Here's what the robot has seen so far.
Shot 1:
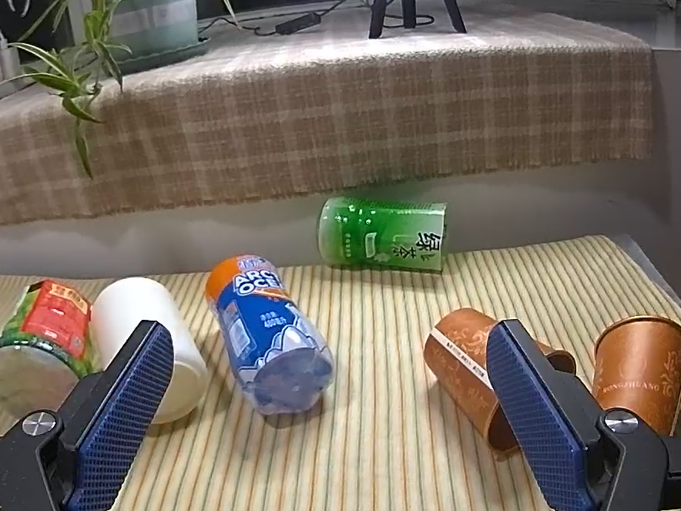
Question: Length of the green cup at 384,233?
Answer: about 114 mm

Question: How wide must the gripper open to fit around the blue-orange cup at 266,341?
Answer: about 57 mm

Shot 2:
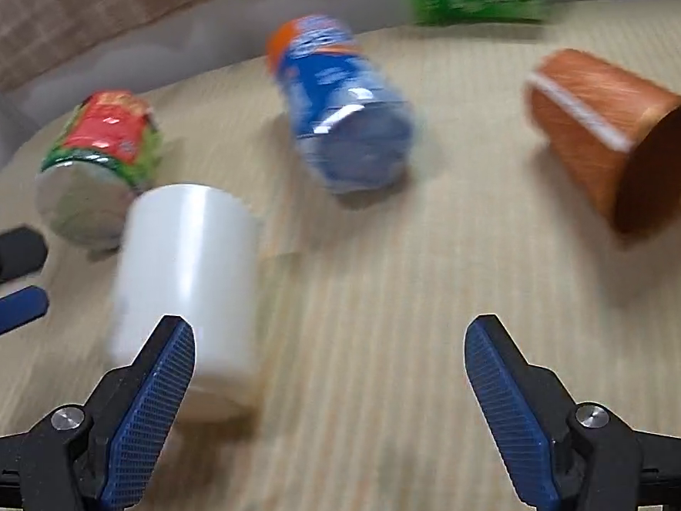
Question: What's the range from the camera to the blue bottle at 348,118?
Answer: about 233 mm

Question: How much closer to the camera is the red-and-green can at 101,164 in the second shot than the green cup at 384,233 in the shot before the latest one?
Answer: 150 mm

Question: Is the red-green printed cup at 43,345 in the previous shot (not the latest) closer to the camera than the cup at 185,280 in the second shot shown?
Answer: no

